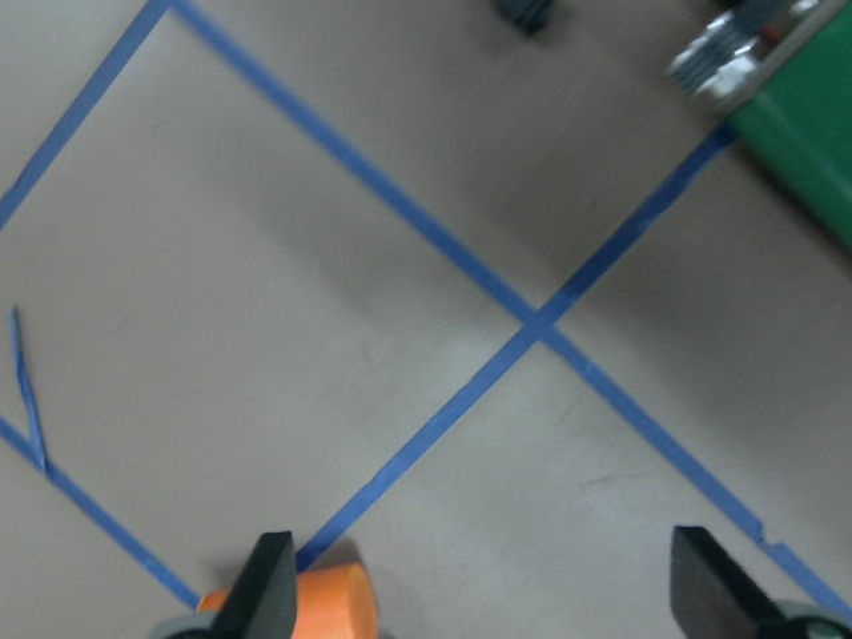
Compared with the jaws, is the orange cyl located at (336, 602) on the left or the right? left
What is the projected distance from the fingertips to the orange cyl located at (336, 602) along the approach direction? 0.120 metres
